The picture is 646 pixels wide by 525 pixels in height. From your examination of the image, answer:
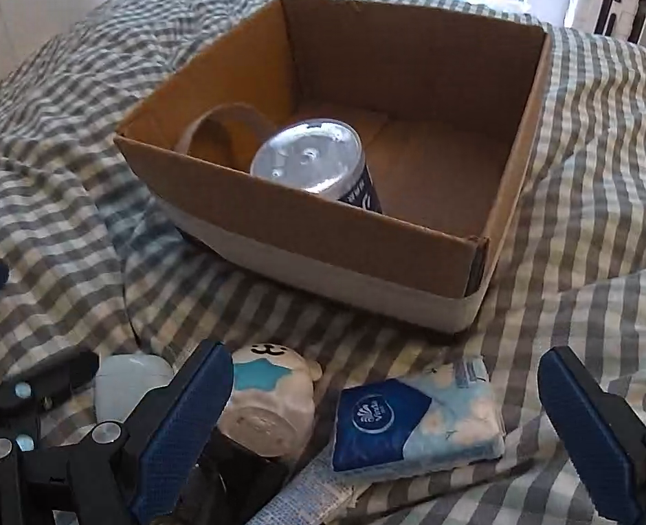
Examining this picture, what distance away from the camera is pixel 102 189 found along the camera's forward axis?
303mm

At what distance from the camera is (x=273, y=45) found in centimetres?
31.3

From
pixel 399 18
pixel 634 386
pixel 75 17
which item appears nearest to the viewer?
pixel 634 386

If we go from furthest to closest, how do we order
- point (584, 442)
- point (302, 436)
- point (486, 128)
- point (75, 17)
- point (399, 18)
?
1. point (75, 17)
2. point (486, 128)
3. point (399, 18)
4. point (302, 436)
5. point (584, 442)

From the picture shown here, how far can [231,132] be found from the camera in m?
0.310

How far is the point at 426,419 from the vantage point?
0.550ft

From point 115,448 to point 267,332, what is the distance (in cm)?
19.2

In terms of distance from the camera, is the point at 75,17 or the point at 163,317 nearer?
the point at 163,317

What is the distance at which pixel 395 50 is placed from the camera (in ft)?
0.950

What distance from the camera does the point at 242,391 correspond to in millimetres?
187

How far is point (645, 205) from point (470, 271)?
185 mm

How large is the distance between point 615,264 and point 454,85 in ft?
0.578

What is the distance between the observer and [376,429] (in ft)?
0.575

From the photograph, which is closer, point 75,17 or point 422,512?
point 422,512

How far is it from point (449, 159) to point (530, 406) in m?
0.198

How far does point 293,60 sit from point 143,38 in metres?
0.220

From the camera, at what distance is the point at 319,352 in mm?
250

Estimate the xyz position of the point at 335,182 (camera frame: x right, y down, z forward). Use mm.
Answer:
(6, -38, 201)

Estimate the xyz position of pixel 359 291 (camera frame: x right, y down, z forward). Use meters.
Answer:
(0.018, 0.014, 0.213)

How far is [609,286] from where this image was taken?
0.669 ft

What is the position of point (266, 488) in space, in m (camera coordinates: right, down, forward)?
(-0.030, 0.108, 0.182)

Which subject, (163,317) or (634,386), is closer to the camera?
(634,386)
